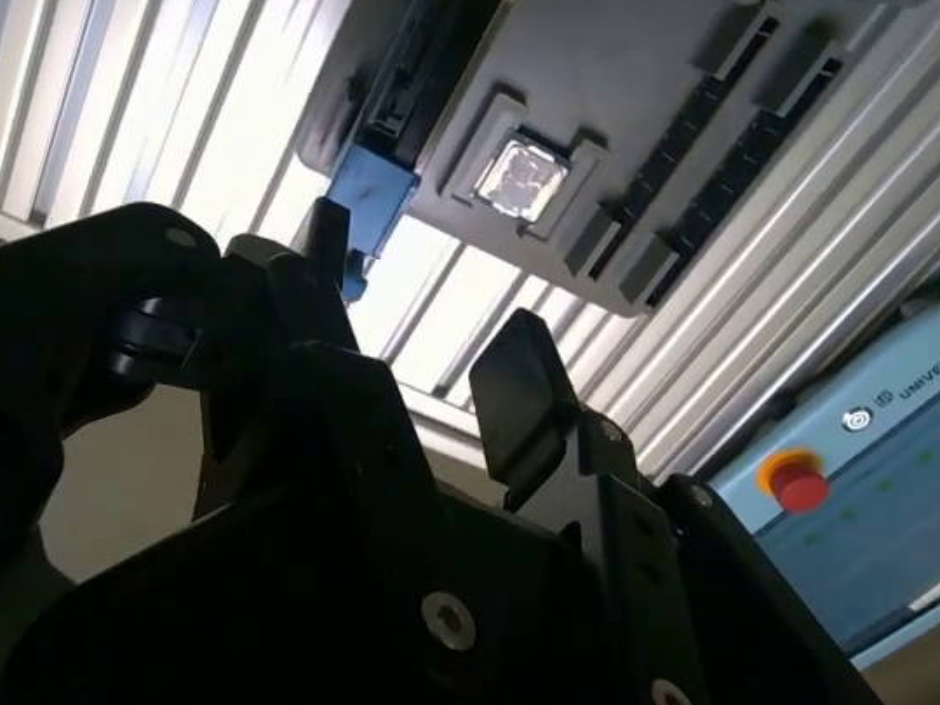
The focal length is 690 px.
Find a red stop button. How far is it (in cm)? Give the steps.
Position in the image: (799, 484)
Edges: (780, 502), (817, 470)
Span in pixels = sqrt((817 - 780)**2 + (502 - 470)**2) = 49 px
Physical span ~ 2.7 cm
Depth = focal length * physical span / span in pixels = 690 * 2.7 / 49 = 38.0 cm
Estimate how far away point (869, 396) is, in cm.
38.1
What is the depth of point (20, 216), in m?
0.347
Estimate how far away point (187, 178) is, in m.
0.340
